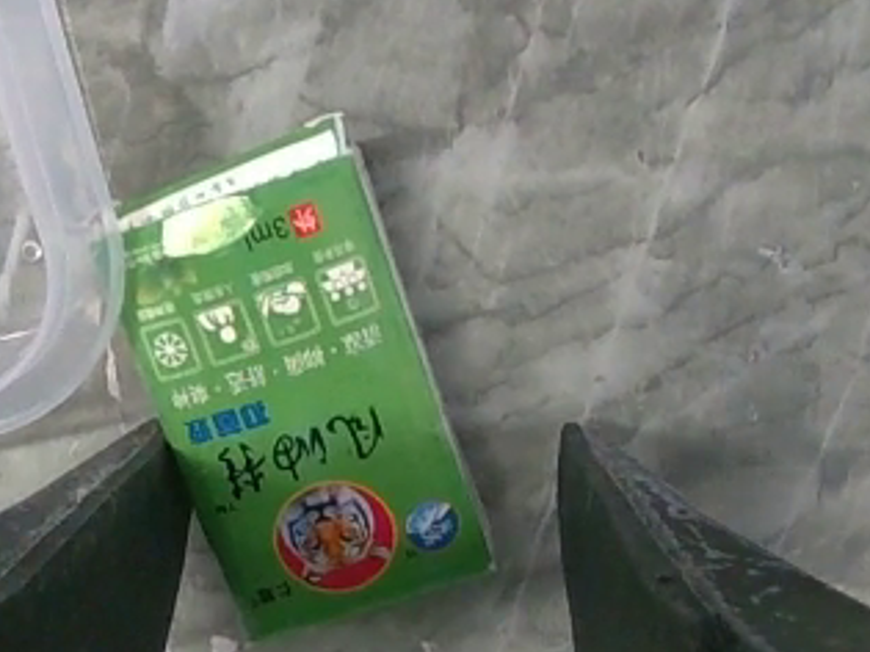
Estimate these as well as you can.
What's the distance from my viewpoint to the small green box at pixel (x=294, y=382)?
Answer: Around 132 millimeters
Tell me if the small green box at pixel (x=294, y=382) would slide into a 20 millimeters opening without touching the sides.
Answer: No
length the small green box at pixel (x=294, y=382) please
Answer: Around 59 millimeters
